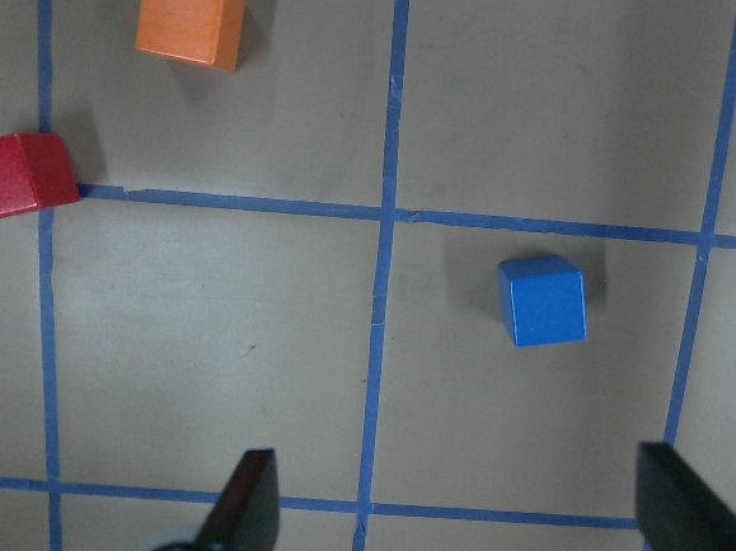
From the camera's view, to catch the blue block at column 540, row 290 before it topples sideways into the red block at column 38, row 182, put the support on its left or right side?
left
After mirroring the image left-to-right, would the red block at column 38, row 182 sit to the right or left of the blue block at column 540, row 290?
right
